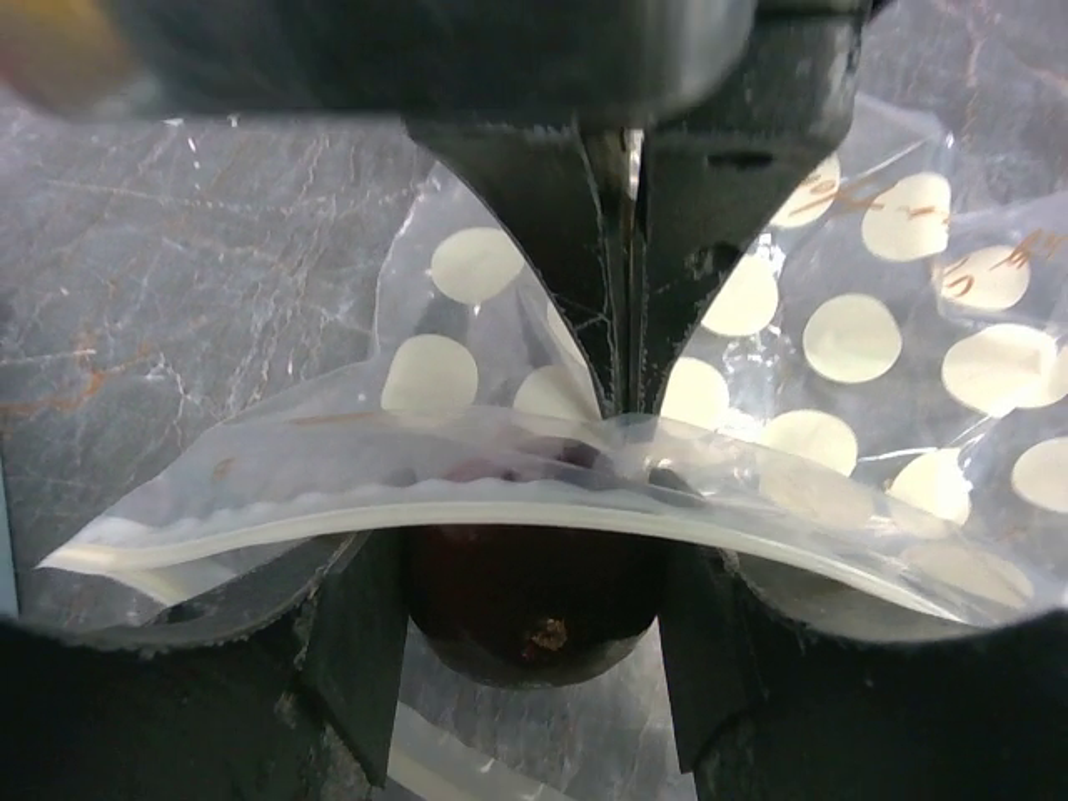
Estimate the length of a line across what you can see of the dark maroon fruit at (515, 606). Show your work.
Real span: about 4.8 cm
Endpoints: (409, 606), (658, 606)
Span in pixels = 658 - 409 = 249 px
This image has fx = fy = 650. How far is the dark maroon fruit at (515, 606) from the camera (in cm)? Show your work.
Distance from the camera = focal length * real span / span in pixels = 650 * 4.8 / 249 = 12.5 cm
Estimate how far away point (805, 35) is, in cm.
6.5
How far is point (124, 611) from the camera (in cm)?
17.2
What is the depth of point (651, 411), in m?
0.16
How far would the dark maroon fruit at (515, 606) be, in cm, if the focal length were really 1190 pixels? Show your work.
Distance from the camera = focal length * real span / span in pixels = 1190 * 4.8 / 249 = 22.9 cm
